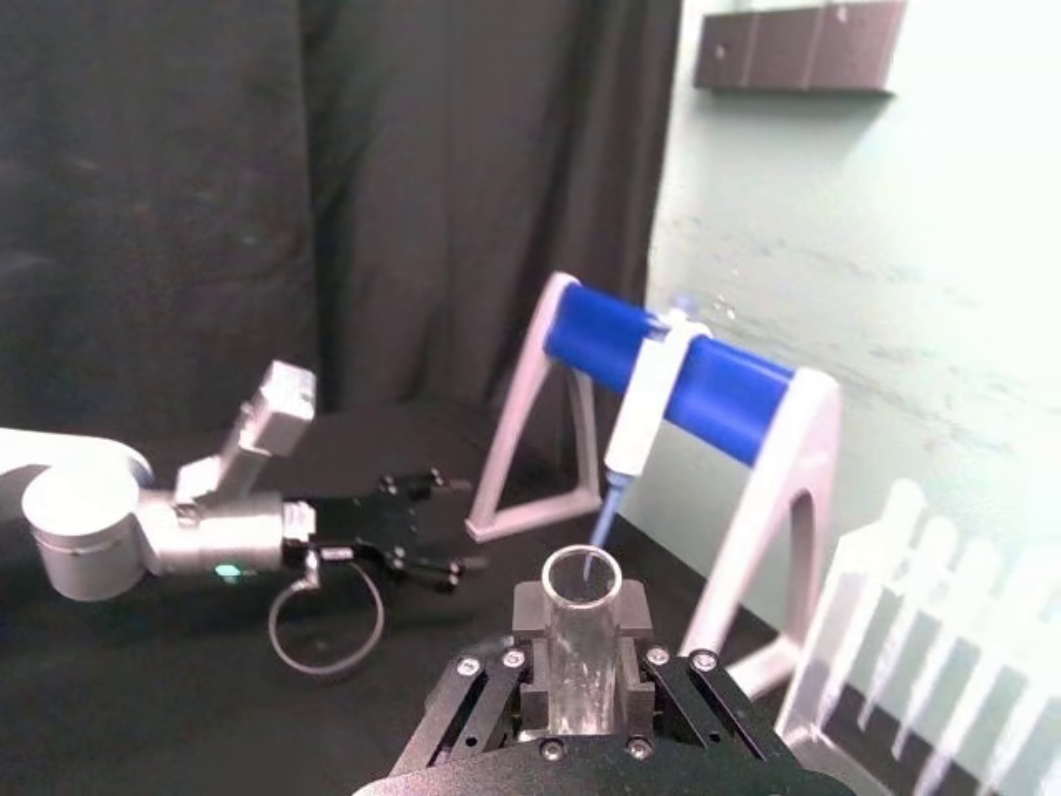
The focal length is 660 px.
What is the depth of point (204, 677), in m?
0.484
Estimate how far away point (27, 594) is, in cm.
54.1
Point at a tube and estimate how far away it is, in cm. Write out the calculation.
Position in the image: (581, 576)
Opposite edges: (547, 640), (617, 640)
Span in the image = 617 - 547 = 70 px
Real span ≈ 1.5 cm
Depth = focal length · real span / span in the image = 660 · 1.5 / 70 = 14.1 cm
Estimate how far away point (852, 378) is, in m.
0.801
